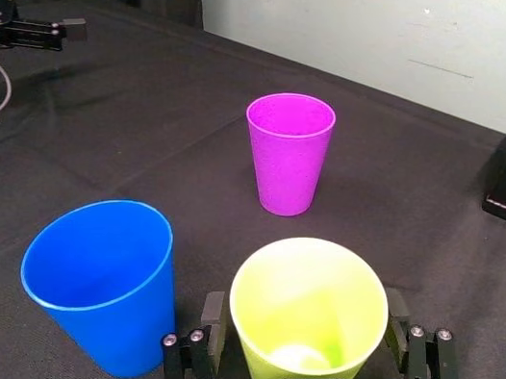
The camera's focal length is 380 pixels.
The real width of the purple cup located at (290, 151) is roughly 54 mm.
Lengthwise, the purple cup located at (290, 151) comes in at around 97 mm.
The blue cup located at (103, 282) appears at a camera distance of 217 mm.
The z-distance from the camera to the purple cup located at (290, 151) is 256 mm.
